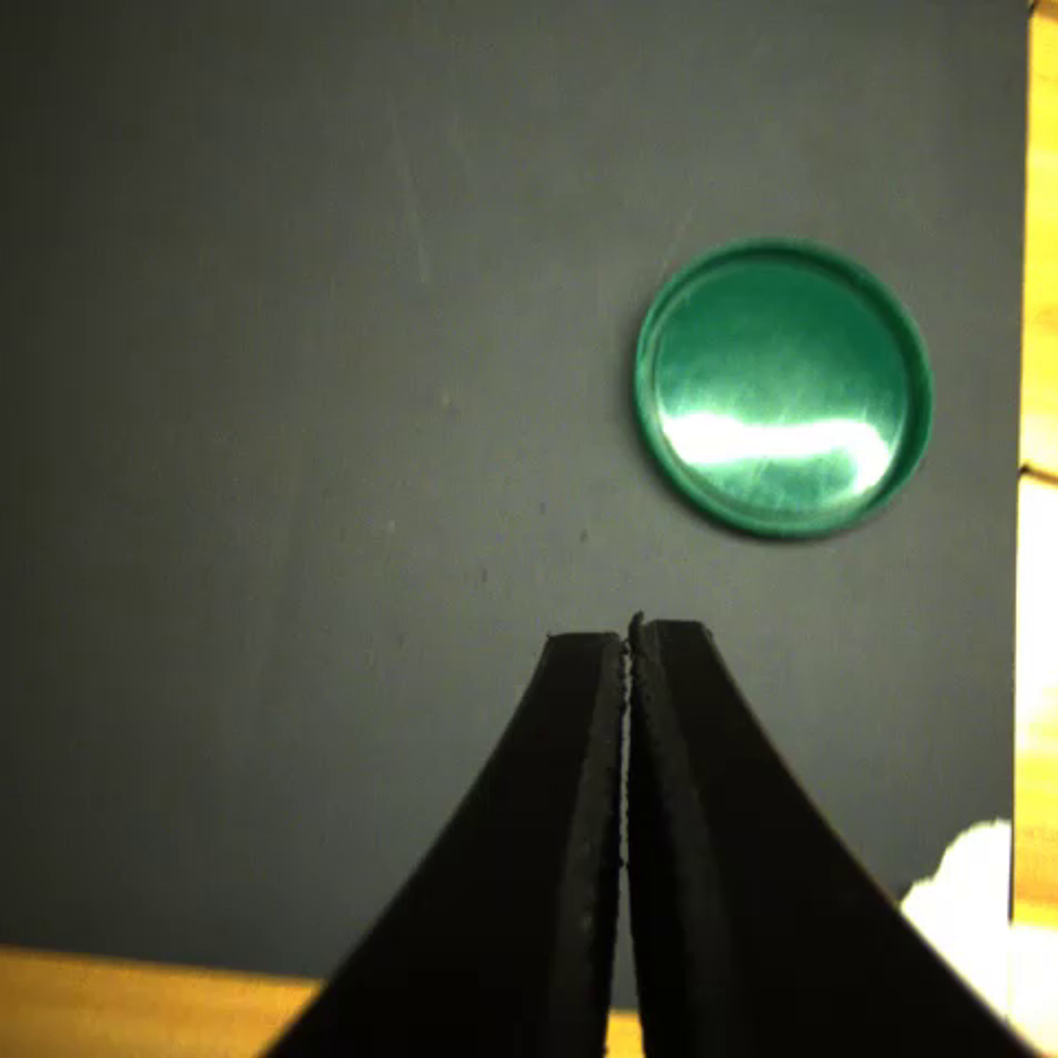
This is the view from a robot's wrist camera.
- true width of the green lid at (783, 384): 3 in.
